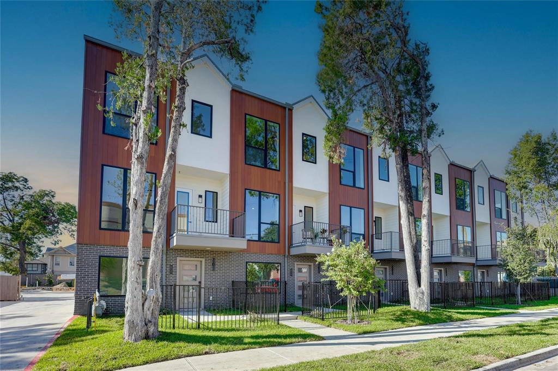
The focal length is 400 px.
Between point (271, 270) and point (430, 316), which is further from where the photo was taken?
point (271, 270)

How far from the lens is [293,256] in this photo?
63.1ft

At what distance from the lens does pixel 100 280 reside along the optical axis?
14.0 m

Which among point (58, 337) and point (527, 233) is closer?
point (58, 337)

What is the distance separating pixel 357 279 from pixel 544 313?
10403 millimetres

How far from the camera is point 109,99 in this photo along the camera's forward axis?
1486 centimetres

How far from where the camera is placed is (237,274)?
17.3 m

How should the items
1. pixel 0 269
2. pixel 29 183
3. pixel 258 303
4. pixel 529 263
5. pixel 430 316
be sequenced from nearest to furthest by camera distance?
pixel 258 303 < pixel 430 316 < pixel 529 263 < pixel 0 269 < pixel 29 183

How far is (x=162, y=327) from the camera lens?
35.3 feet

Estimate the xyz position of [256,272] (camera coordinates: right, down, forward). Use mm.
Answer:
(-1026, 3943, 18016)

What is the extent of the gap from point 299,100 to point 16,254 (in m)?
32.0

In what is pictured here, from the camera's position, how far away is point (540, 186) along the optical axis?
26844 mm

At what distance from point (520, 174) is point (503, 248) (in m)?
8.21

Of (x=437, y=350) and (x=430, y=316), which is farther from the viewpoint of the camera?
(x=430, y=316)

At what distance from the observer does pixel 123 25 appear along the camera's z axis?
11.8 metres

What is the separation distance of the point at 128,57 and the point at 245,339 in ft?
32.8

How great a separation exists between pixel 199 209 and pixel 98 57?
7.05m

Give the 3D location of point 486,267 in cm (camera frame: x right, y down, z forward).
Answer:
(1576, 628, 3019)

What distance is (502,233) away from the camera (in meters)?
32.0

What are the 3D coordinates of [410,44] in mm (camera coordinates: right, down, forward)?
(5755, -6185, 17438)

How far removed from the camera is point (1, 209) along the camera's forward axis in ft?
113

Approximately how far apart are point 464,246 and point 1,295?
1092 inches

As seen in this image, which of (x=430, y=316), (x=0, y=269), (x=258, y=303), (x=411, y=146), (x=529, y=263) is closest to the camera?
(x=258, y=303)
